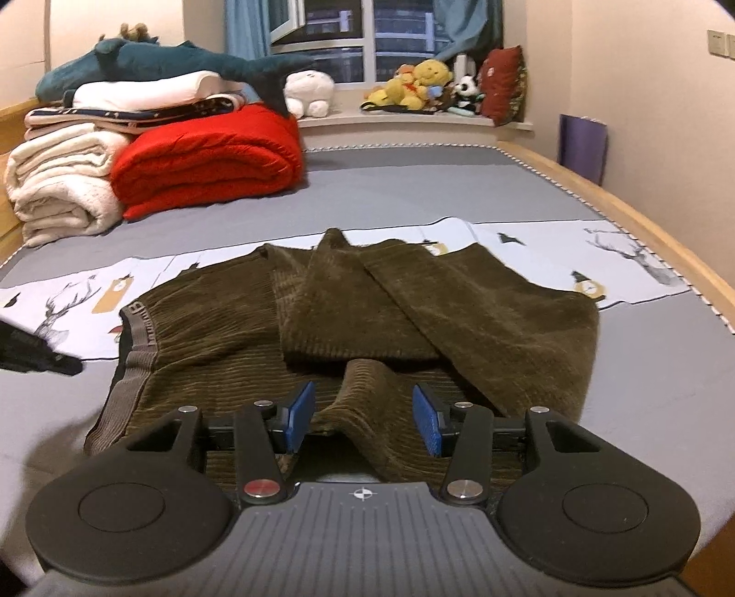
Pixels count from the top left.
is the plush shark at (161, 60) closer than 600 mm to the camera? nope
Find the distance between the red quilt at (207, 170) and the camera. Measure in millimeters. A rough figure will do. 819 mm
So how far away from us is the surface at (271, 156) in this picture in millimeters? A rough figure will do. 822 mm
